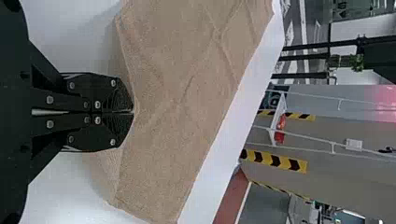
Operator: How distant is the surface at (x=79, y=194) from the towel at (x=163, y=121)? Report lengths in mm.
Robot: It comes to 159 mm.
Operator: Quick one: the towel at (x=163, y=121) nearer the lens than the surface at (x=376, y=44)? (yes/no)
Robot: yes
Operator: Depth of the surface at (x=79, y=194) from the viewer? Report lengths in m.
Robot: About 0.259 m.
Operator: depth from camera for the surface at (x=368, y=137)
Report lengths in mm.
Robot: Roughly 1935 mm.
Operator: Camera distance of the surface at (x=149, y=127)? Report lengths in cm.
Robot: The depth is 33.1 cm.
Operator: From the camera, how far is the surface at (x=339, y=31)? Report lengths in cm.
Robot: Close to 915.4 cm.
